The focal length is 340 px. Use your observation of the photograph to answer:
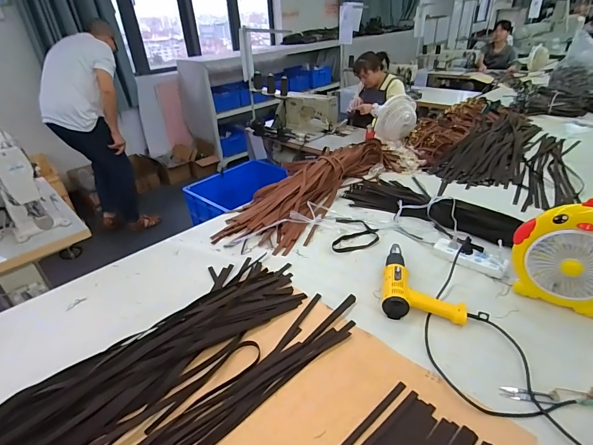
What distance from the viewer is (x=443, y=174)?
5.058 feet

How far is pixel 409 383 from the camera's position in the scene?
722 mm

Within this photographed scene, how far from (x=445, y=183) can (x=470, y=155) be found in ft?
0.763

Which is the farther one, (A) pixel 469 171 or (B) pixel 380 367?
(A) pixel 469 171

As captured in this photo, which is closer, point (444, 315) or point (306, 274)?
point (444, 315)

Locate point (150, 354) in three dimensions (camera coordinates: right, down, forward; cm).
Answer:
(-33.0, 29.9, 77.2)

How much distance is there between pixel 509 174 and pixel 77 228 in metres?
1.834

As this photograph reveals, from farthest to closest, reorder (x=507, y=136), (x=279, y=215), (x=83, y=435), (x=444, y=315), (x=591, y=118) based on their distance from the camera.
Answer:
(x=591, y=118)
(x=507, y=136)
(x=279, y=215)
(x=444, y=315)
(x=83, y=435)

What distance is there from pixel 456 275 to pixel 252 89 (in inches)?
70.93

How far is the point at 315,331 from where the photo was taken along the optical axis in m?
0.857

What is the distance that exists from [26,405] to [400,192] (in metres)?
1.265

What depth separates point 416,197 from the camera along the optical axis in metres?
1.299

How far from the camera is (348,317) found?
89.0 cm

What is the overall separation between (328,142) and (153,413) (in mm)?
1797

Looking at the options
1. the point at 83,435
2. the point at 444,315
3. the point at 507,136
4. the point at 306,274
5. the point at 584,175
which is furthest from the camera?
the point at 507,136

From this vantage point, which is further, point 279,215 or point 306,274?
point 279,215

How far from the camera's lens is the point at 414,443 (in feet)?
2.047

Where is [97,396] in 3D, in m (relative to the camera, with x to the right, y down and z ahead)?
(-0.408, 0.357, 0.700)

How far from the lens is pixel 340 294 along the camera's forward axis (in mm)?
961

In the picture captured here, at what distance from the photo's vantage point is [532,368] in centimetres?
71.7

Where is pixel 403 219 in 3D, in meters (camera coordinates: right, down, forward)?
(0.389, -0.011, 1.243)

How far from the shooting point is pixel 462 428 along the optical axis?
2.119ft

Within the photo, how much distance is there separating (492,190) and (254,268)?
3.400 feet
